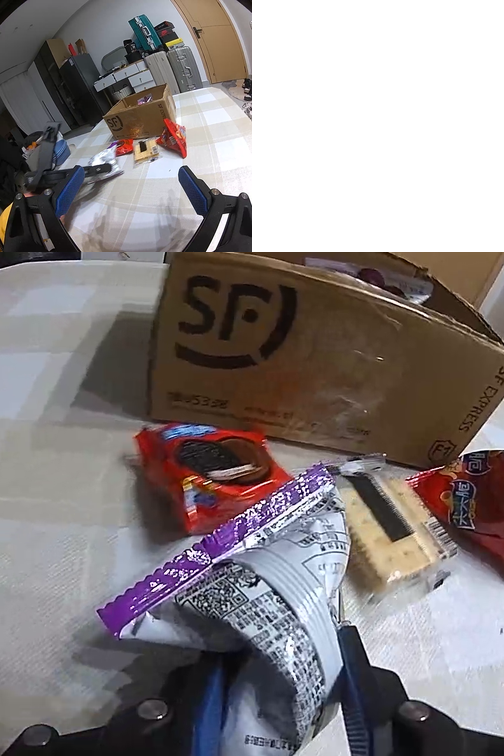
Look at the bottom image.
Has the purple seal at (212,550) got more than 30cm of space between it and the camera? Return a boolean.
false
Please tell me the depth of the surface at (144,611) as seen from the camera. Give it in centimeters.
roughly 9.5cm
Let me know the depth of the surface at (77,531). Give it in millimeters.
roughly 161mm
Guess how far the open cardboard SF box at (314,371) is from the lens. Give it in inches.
roughly 7.3in
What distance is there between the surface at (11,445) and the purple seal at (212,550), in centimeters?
roughly 14.8cm
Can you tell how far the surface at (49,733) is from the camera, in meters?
roughly 0.064m
